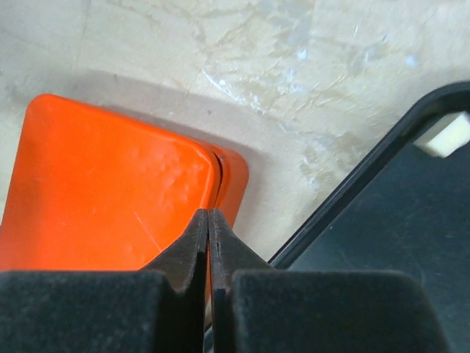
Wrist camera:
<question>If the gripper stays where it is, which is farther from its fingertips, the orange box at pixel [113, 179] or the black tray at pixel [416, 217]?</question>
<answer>the black tray</answer>
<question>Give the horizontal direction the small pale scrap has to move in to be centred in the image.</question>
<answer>left</answer>
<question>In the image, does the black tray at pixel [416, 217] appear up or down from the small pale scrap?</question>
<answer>down</answer>
